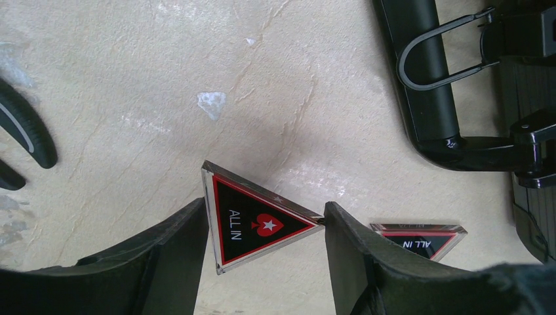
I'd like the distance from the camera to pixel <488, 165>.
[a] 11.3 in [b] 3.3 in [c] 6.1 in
[c] 6.1 in

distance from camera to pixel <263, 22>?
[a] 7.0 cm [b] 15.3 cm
[b] 15.3 cm

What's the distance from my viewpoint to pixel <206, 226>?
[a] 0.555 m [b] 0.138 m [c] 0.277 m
[b] 0.138 m

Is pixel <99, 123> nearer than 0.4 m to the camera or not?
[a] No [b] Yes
[b] Yes

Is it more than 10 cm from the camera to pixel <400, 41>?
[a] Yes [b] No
[a] Yes

